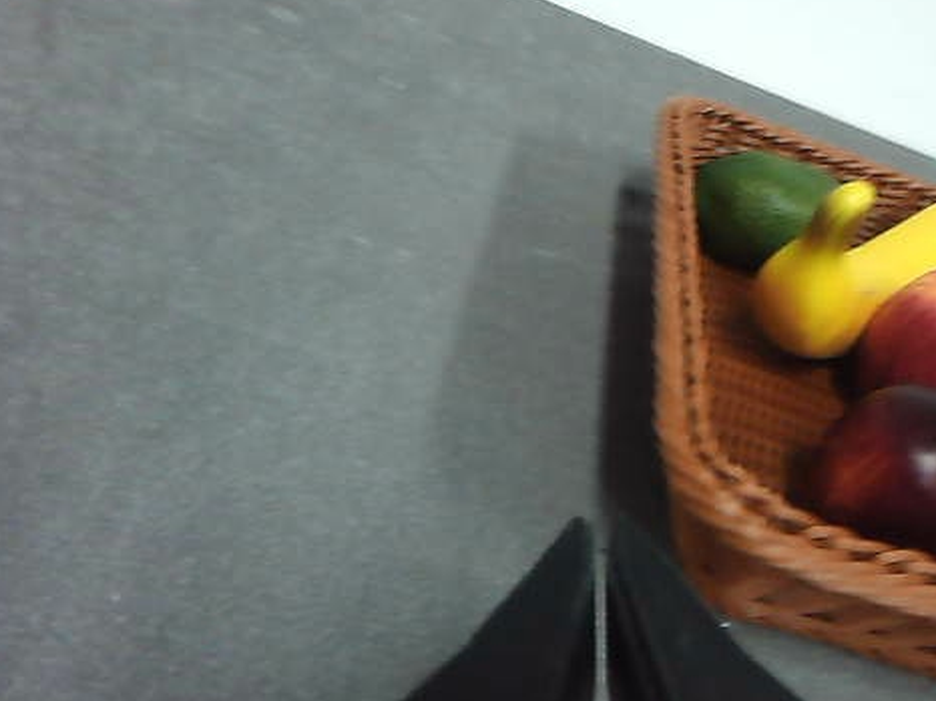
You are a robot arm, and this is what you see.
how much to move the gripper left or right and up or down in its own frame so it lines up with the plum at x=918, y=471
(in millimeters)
right by 97, down by 71
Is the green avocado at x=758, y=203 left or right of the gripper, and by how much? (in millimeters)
right by 72
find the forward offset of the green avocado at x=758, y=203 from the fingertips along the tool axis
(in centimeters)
31.1
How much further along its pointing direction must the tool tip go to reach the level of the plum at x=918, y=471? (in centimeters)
14.4
